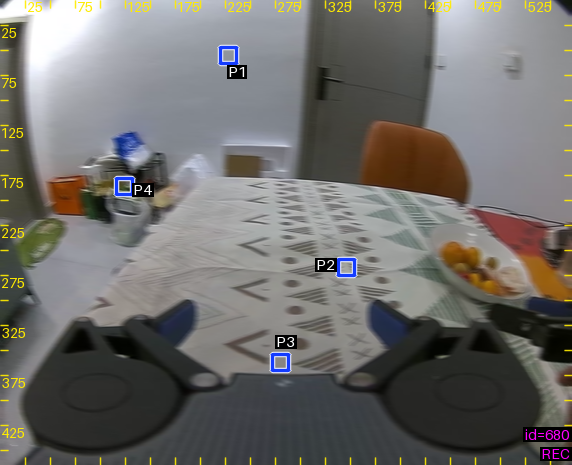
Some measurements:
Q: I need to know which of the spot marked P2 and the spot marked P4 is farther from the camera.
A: That would be the spot marked P4.
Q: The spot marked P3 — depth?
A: About 24 centimeters.
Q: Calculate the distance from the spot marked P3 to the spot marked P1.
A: Looks like 182 centimeters.
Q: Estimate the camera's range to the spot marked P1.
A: It's 143 centimeters away.
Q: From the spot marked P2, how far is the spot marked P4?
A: Best guess: 185 centimeters.
